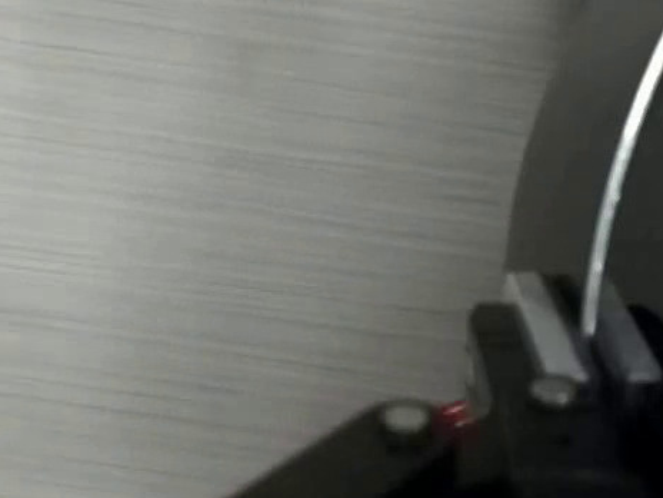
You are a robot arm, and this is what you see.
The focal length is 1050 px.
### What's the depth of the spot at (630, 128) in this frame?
approx. 0.145 m

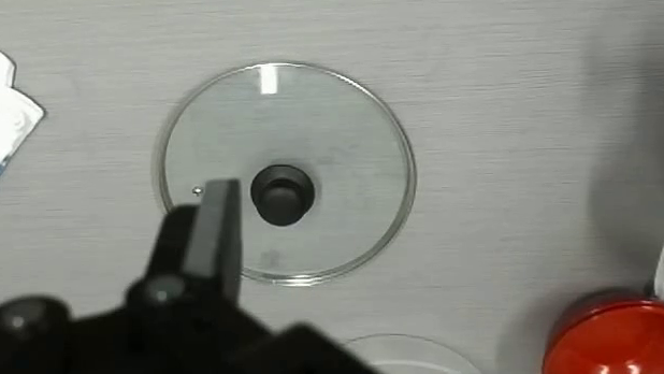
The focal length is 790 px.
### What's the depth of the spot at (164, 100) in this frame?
approx. 0.733 m

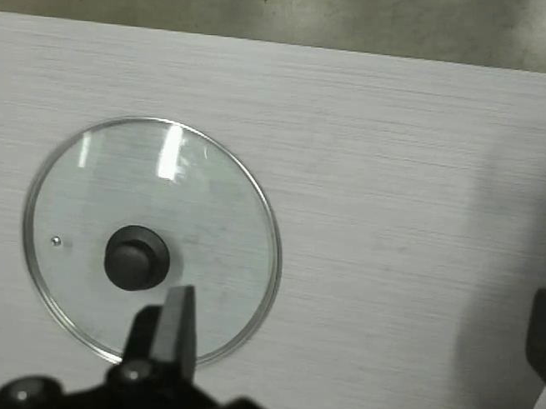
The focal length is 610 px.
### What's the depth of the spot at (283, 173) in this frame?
approx. 0.540 m

